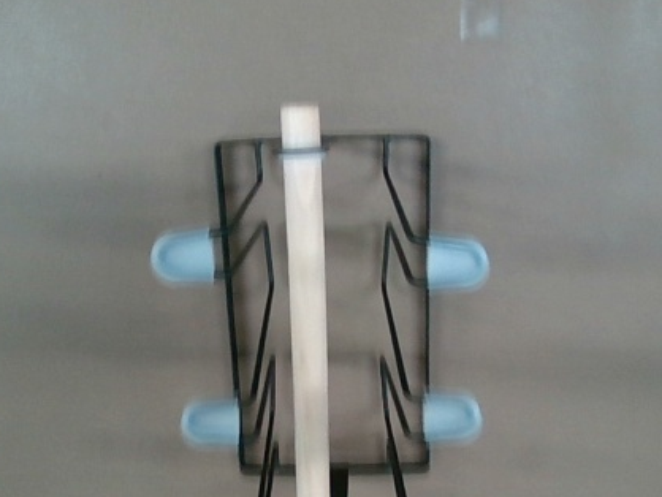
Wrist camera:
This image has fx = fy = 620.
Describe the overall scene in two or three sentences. A dark, thin-framed rack with bent prongs and coloured rounded tips sits against a plain greyish surface. A long pale bar runs up through its middle and pokes out past the top. The picture is somewhat blurry, and little else is in view.
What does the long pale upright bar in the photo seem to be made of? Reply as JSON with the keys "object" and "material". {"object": "long pale upright bar", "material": "wood"}
distance from camera to pixel [510, 334] in inches? No need to be exact. 16 inches
From the camera, how far is pixel [155, 135] in inches? No need to be exact. 15 inches
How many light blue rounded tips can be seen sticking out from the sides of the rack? Four blue tips
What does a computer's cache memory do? It keeps frequently used data close at hand so the processor can get to it faster.
